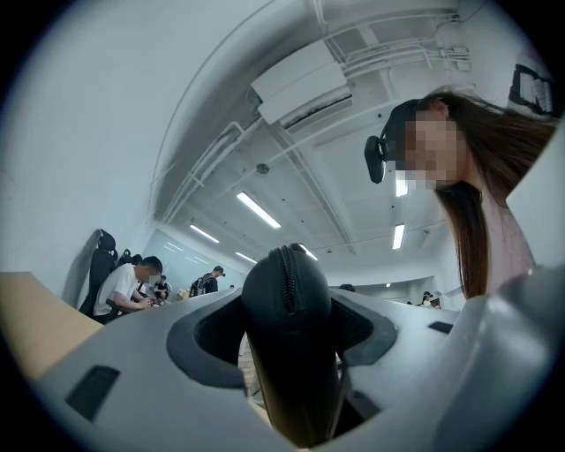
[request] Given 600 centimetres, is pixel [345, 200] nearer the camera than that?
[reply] Yes
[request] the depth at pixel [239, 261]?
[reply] About 632.2 centimetres
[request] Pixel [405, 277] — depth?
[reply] About 381.5 centimetres
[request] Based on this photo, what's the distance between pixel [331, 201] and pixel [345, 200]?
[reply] About 34.4 centimetres
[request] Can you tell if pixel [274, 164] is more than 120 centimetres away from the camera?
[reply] Yes
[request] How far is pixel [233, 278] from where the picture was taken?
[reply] About 589.1 centimetres
